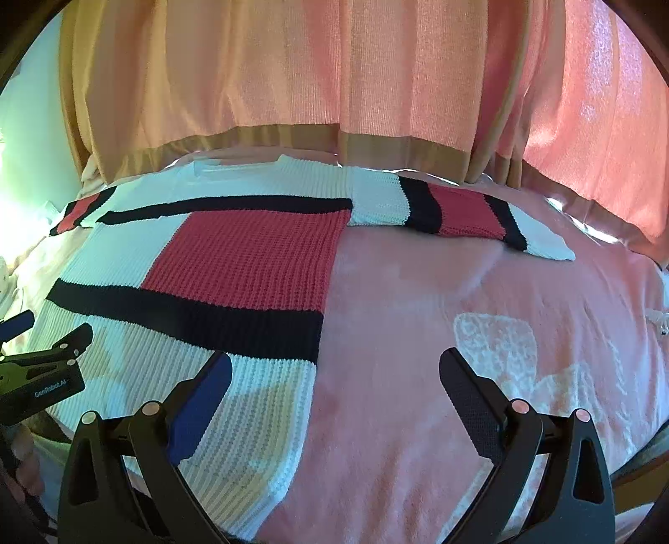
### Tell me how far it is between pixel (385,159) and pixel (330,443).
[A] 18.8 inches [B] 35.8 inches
A

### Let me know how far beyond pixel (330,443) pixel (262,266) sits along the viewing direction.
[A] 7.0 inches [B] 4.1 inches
B

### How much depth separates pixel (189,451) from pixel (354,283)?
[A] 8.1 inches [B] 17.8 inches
A

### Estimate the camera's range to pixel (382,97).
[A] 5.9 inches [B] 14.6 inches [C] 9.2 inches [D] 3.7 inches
B

